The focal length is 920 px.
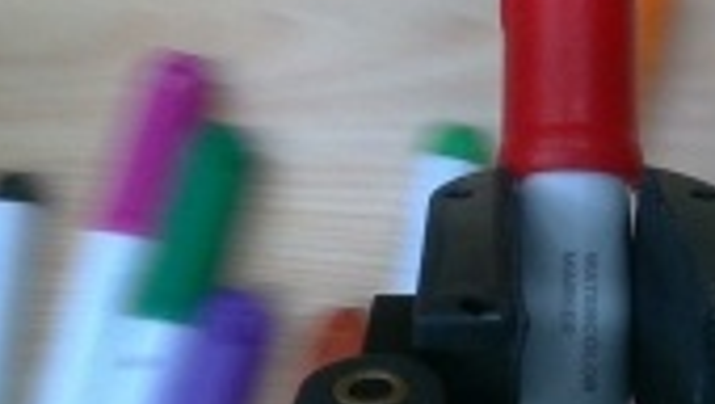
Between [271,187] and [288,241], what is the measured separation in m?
0.015

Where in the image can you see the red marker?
[561,23]

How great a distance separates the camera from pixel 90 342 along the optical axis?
20.9 centimetres

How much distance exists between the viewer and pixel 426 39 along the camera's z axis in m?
0.218

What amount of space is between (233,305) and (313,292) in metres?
0.019

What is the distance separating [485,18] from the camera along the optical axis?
0.214m

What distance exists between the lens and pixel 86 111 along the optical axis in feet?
0.818

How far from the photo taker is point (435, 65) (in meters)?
0.215

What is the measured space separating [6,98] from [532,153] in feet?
0.626

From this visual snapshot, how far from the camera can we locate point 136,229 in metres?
0.213

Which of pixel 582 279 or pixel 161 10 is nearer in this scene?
pixel 582 279

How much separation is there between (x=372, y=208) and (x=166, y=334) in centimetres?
5.2

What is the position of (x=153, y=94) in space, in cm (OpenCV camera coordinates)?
(-4.7, -2.5, 22.3)

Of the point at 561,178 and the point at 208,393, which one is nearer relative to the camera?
the point at 561,178

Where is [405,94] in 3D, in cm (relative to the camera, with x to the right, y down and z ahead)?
(1.2, -2.5, 21.5)

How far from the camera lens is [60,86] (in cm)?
25.5

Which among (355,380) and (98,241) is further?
(98,241)

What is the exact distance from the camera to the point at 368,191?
211mm
